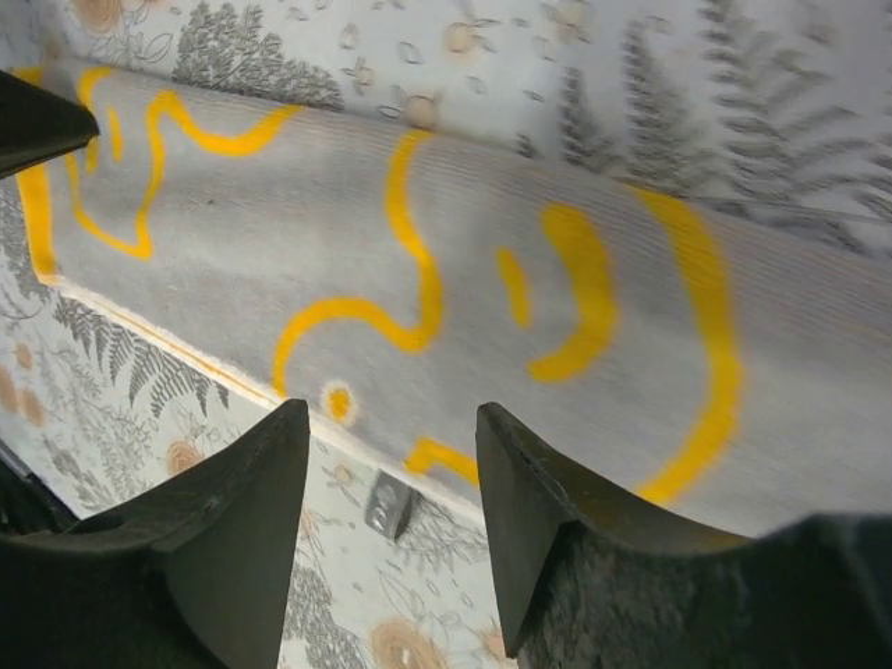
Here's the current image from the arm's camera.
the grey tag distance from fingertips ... 0.095 m
